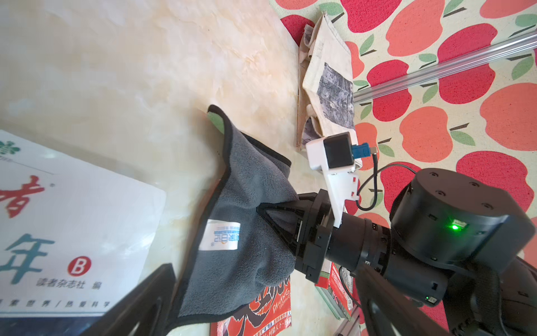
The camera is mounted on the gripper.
- Tell me how much farther the gripper must advance to line up with the red book at pixel <261, 315>.
- 8.4 cm.
- In order to align with the cloth at pixel <241, 203>, should the arm translate left or right?
- Left.
- How far does the red book at pixel <261, 315> sit to either side of the jaws?
- 0.5 cm to the left.
- vertical offset of the red book at pixel <261, 315> from the tool axis in the gripper's frame?
- 21.0 cm down.
- Estimate how much forward motion is left before the fingertips draw level with the cloth at pixel <241, 203>.
- 12.7 cm.
